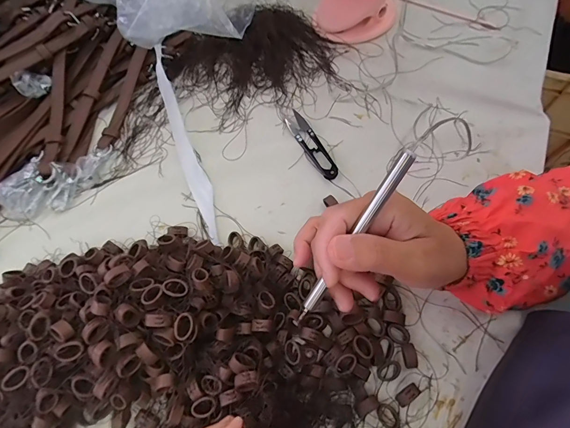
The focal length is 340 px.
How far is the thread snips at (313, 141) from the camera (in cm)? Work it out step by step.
Edges: (291, 110), (336, 177)
Physical span ≈ 9.5 cm
Span in pixels = sqrt((336 - 291)^2 + (177 - 110)^2) = 81 px
Depth = focal length * physical span / span in pixels = 340 * 9.5 / 81 = 39.9 cm
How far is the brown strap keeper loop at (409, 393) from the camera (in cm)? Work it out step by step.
Edges: (398, 403), (417, 386)
Physical span ≈ 2.2 cm
Span in pixels = sqrt((417 - 398)^2 + (403 - 386)^2) = 25 px
Depth = focal length * physical span / span in pixels = 340 * 2.2 / 25 = 29.9 cm
